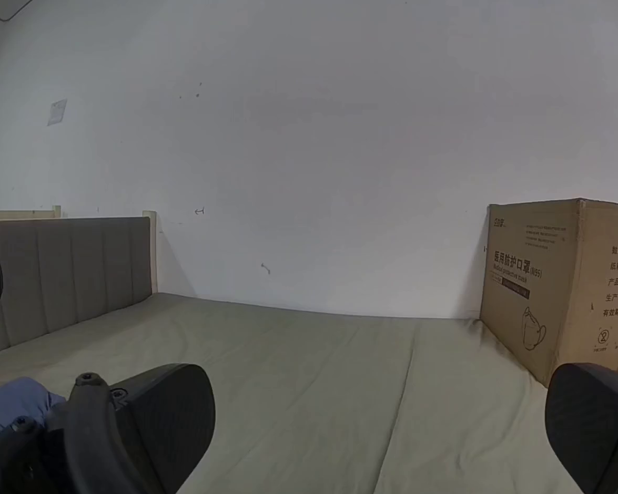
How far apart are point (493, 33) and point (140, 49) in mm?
1873

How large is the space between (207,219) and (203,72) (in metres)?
0.709

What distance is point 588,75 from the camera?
836mm

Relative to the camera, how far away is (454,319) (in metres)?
1.116

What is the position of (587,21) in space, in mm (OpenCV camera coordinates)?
(1417, -1236, 770)

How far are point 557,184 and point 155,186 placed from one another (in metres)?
1.873

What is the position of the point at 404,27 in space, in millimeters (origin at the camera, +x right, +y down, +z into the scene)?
(371, -975, 1034)

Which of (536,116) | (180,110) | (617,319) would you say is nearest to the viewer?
(617,319)

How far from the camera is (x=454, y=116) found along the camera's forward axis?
3.413 feet

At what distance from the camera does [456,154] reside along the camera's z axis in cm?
105.9

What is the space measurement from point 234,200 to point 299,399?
35.10 inches

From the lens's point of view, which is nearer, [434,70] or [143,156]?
[434,70]

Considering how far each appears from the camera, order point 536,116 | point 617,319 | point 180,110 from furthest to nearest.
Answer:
point 180,110, point 536,116, point 617,319

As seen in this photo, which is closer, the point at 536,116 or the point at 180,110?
the point at 536,116

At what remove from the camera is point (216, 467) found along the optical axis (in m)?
0.396

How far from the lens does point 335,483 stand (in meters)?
0.372

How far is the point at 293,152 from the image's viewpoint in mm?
1196

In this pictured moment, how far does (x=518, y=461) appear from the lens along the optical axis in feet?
1.112

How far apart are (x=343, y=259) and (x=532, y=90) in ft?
3.774

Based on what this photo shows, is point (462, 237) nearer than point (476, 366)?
No

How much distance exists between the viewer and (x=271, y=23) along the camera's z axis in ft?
3.797

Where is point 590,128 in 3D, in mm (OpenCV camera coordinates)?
(1295, -559, 880)

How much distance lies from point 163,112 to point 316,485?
1567mm
